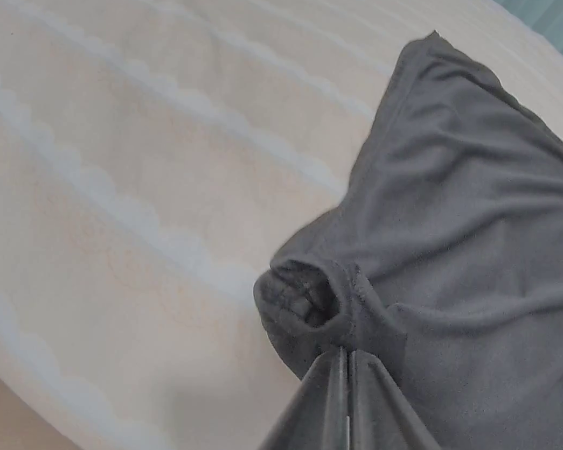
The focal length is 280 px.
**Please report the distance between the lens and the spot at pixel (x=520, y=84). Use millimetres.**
311 millimetres

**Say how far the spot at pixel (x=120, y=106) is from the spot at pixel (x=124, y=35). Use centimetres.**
8.5 centimetres

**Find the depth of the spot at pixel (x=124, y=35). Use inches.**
7.2 inches

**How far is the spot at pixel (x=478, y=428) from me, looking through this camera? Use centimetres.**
9.6 centimetres

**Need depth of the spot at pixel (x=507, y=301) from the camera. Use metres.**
0.126 metres

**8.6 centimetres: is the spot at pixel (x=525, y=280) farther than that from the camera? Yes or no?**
yes

